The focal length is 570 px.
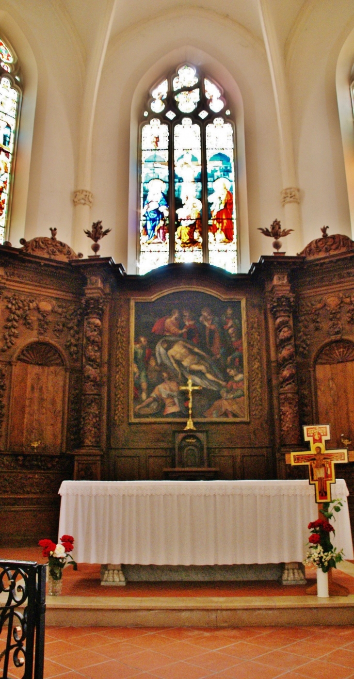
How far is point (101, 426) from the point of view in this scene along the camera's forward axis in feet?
35.3

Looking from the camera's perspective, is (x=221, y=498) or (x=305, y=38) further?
(x=305, y=38)

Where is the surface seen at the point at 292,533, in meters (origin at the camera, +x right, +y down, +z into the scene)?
(1.41, 2.37, 6.92)

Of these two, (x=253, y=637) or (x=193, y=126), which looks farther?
(x=193, y=126)

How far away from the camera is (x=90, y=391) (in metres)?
10.8

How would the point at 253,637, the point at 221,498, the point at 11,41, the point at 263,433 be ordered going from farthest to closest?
the point at 11,41
the point at 263,433
the point at 221,498
the point at 253,637

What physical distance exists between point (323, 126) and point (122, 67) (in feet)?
17.3

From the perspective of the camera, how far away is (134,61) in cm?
1436

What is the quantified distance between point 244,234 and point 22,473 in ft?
23.7

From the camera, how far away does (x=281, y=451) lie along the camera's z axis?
1043 cm

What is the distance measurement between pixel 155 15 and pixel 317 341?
9.35 m

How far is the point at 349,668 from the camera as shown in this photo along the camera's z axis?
4285 millimetres

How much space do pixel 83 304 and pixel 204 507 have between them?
18.5 feet

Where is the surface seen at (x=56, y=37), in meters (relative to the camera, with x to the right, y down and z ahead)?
(-2.87, -7.20, 13.48)

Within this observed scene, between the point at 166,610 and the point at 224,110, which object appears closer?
the point at 166,610

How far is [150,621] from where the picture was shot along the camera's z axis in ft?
18.5

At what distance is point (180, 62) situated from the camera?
14.8m

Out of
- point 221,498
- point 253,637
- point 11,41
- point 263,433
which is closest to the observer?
point 253,637

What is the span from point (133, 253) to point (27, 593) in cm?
1065

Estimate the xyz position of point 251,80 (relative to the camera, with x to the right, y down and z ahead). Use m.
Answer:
(1.86, -6.47, 14.13)

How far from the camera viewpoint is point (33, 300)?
1115 centimetres

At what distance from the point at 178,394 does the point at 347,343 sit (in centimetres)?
344

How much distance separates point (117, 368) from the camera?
1130 centimetres
